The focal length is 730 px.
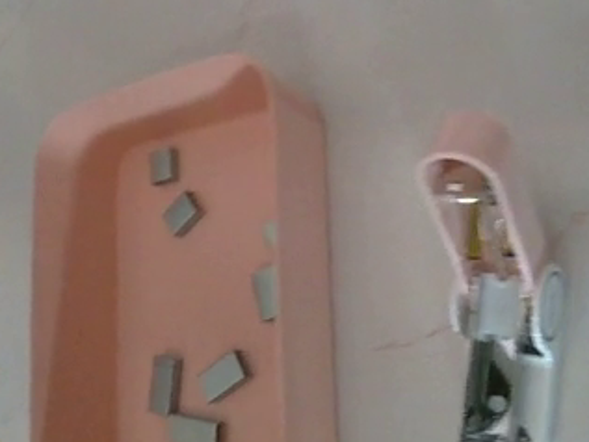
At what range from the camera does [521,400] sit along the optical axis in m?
0.21

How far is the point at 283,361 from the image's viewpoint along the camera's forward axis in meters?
0.23

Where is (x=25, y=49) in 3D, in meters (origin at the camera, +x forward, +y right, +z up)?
(0.412, -0.153, 0.098)

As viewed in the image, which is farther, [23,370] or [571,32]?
[23,370]

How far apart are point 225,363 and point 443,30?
15.2 cm

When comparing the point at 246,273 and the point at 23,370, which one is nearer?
the point at 246,273

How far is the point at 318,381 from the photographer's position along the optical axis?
25.7cm

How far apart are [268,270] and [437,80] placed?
0.10 meters

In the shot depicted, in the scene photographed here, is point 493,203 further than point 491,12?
No

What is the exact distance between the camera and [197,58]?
0.33 meters

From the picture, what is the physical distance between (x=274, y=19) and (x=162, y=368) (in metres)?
0.16

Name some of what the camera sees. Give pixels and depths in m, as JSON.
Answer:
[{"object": "opened staplers", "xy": [495, 329], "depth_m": 0.218}]

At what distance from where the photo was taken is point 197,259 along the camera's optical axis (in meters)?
0.31

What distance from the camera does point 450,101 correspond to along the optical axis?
257 millimetres

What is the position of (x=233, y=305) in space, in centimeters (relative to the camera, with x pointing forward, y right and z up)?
(30.1, -2.5, -3.5)

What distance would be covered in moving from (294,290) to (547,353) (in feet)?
0.27

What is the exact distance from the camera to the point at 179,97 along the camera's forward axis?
297 mm

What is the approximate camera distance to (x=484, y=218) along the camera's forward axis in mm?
203
